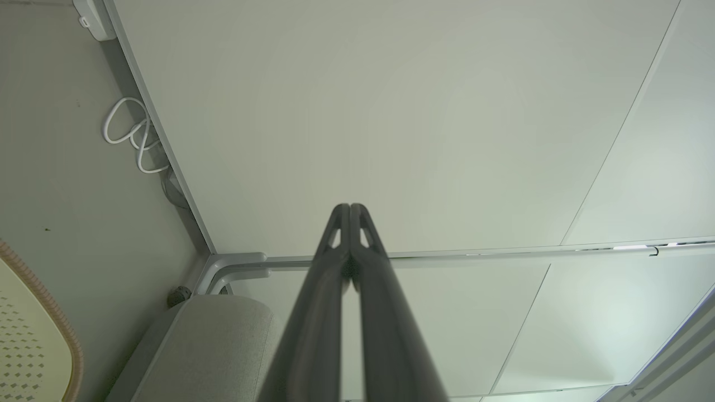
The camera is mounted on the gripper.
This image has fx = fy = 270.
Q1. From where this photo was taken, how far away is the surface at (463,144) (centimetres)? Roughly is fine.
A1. ~71 centimetres.

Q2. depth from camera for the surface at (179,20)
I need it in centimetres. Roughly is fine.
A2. ~55 centimetres.

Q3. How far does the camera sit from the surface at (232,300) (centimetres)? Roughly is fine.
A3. ~68 centimetres.

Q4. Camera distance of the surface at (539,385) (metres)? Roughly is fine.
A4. ~1.44 metres.

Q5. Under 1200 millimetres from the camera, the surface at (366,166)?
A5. Yes.

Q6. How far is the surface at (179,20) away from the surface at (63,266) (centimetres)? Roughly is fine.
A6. ~53 centimetres.

